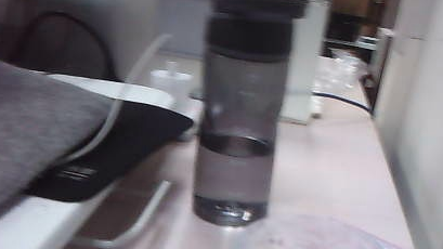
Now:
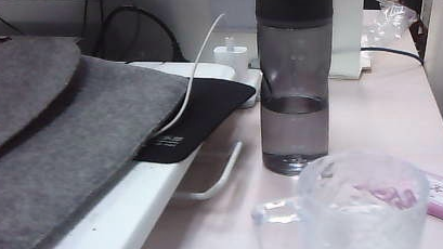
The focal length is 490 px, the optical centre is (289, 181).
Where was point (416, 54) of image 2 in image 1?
[367, 107]
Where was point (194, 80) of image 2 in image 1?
[122, 103]
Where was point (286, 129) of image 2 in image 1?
[224, 172]
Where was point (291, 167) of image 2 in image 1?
[225, 216]
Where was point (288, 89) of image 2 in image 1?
[232, 127]
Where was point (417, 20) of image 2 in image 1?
[368, 73]
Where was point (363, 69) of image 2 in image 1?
[312, 115]
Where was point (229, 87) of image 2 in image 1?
[163, 115]
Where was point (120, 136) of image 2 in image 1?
[11, 161]
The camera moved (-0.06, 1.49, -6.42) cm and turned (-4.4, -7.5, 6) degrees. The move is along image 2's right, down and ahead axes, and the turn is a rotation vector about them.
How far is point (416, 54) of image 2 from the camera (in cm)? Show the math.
Same point in image 1: (367, 107)
Lens distortion: small
With the camera's turn undone = (367, 107) rotated by (4.4, 7.5, -6) degrees = (426, 54)
Parallax in x = 426 − 416 = 10 px
Pixels from centre = 426 − 289 = 137 px
Depth = (focal length × move right − pixels from centre × move ahead) / parallax = (490 × (-0.06) − 137 × (-6.42)) / 10 = (-29.4 − (-879.54)) / 10 = 850.14 / 10 = 85.0 cm
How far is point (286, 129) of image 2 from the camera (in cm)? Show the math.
Same point in image 1: (224, 172)
Lens distortion: small
With the camera's turn undone = (224, 172) rotated by (4.4, 7.5, -6) degrees = (286, 138)
Parallax in y = 138 − 129 = 9 px, too small to triangulate
Depth by eye ≈ 48.2 cm
